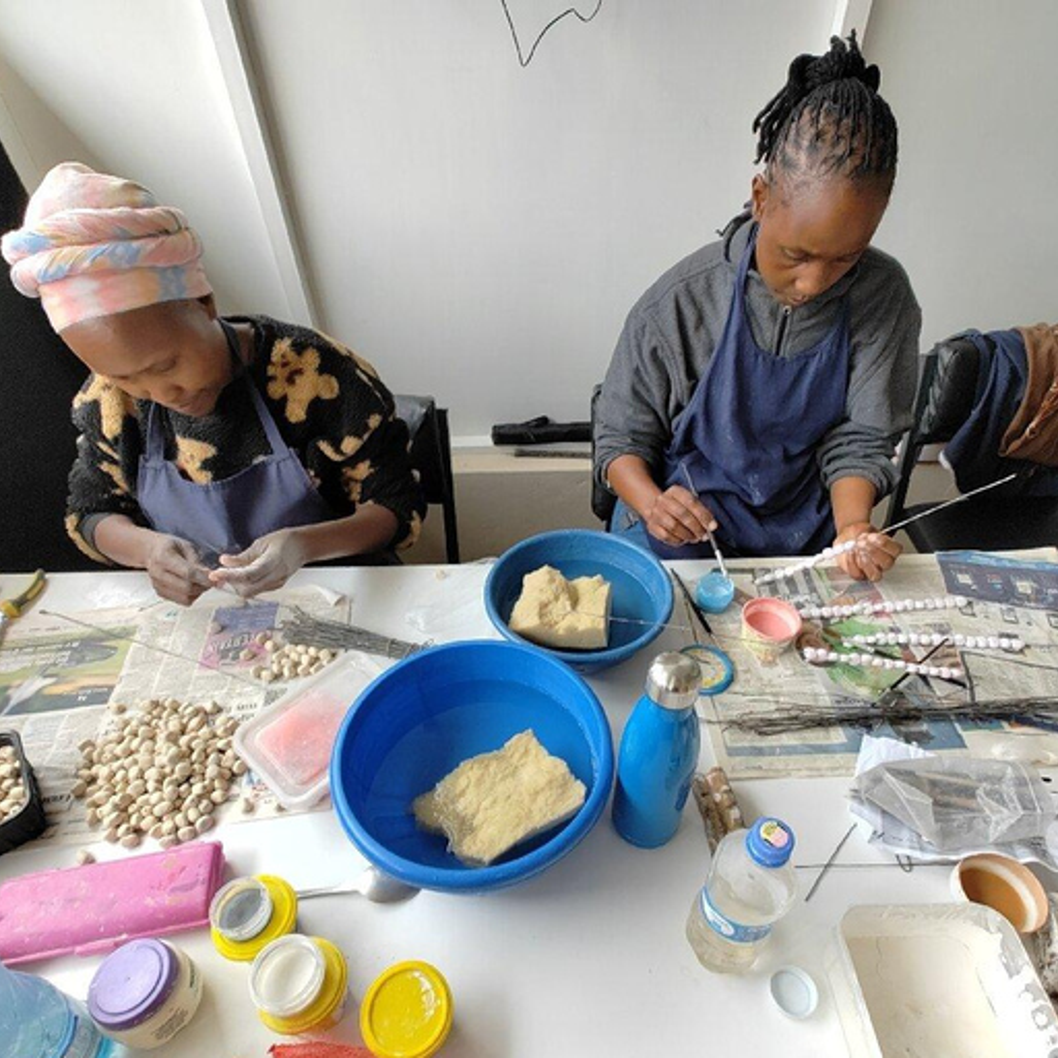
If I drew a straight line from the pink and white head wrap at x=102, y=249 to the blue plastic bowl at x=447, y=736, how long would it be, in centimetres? 61.2 centimetres
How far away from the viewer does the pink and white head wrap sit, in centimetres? 81.1 centimetres
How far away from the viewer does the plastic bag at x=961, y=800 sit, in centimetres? 77.1 centimetres
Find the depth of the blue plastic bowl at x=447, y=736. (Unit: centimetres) 82.8 centimetres
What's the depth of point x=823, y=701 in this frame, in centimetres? 89.7 centimetres
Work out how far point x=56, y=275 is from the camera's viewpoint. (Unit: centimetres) 81.2 centimetres
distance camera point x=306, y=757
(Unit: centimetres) 82.2 centimetres
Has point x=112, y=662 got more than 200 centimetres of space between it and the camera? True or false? false
